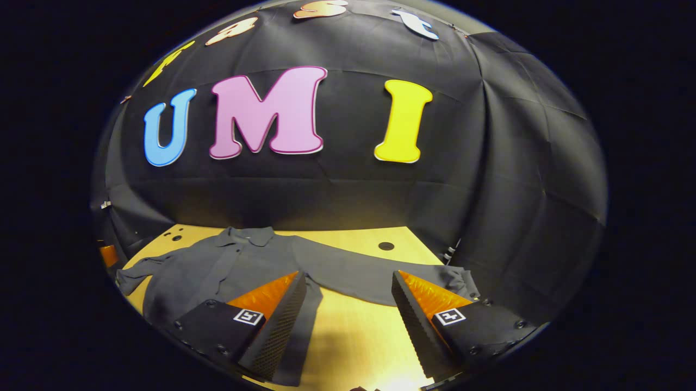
Which of the two, the spot at pixel (275, 142) or the spot at pixel (375, 291), is further from the camera? Answer: The spot at pixel (275, 142)
Which has the larger distance to the camera, the spot at pixel (265, 237) or the spot at pixel (281, 133)? Answer: The spot at pixel (265, 237)
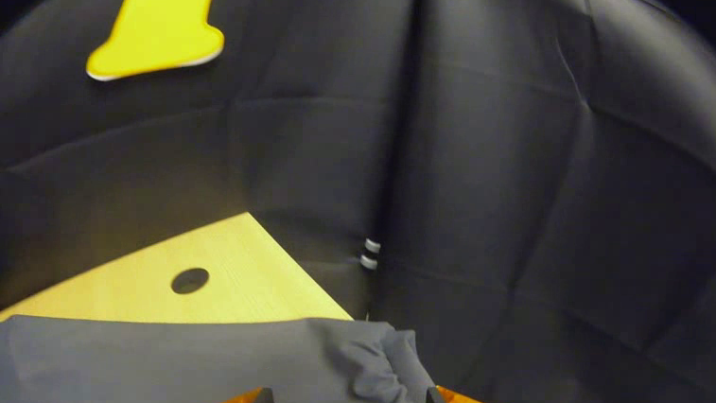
Which of the two, the spot at pixel (247, 237) or the spot at pixel (320, 306), is further from the camera? Answer: The spot at pixel (247, 237)
Which has the larger distance to the camera, the spot at pixel (93, 328) or the spot at pixel (447, 261)? Answer: The spot at pixel (447, 261)
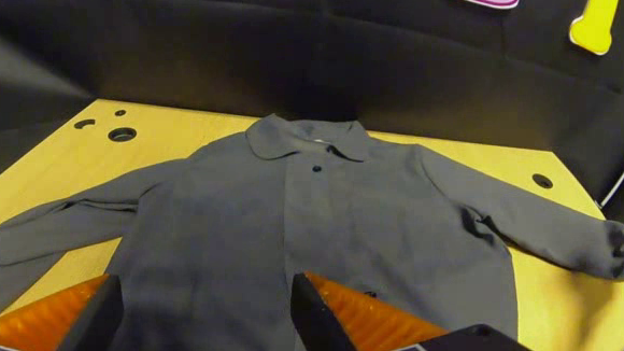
Which of the two, the spot at pixel (314, 350) or the spot at pixel (112, 65), is further from the camera? Answer: The spot at pixel (112, 65)
Which has the larger distance to the camera, the spot at pixel (155, 178) or the spot at pixel (411, 142)? Answer: The spot at pixel (411, 142)
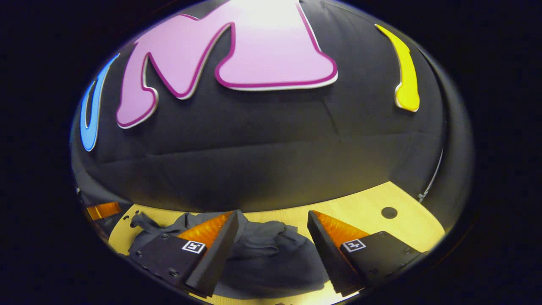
Which of the two, the spot at pixel (223, 181) or the spot at pixel (291, 211), is further from the camera? Answer: The spot at pixel (291, 211)
